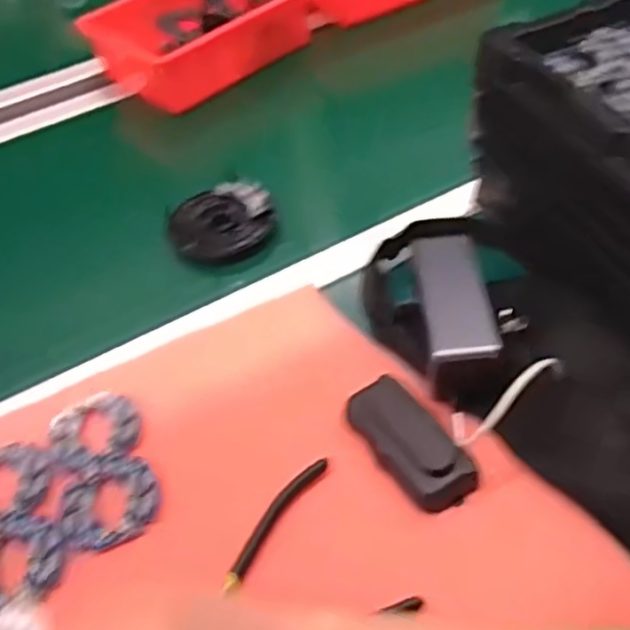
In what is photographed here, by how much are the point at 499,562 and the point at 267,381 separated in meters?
0.216

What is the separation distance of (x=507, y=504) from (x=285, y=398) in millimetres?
179

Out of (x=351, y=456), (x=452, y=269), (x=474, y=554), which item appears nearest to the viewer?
(x=474, y=554)

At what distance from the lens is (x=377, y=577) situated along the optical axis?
410 mm

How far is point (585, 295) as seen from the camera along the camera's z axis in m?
0.512

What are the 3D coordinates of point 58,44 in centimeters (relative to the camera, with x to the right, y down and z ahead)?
(-46.5, -48.7, 134.9)

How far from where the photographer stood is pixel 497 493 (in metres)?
0.438

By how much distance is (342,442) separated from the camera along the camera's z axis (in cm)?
47.8

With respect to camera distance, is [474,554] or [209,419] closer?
[474,554]

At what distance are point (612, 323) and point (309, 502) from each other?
0.833ft

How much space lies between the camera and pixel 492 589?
15.79 inches

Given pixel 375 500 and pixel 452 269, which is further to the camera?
pixel 452 269

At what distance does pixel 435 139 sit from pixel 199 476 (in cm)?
74.1

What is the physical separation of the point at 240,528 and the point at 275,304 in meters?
0.210

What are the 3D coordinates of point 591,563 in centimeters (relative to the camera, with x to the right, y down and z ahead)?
(17.2, 15.6, 40.1)

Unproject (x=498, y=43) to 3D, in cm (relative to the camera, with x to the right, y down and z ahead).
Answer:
(15.2, -21.7, 56.9)

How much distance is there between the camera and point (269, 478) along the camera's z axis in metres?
0.467

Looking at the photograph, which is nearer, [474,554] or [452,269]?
[474,554]

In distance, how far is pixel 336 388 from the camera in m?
0.510

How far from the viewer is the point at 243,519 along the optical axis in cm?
44.8

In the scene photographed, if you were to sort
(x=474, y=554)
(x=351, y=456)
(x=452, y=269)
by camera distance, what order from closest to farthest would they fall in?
(x=474, y=554)
(x=351, y=456)
(x=452, y=269)

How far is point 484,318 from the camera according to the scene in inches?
19.37

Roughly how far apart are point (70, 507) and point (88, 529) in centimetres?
2.2
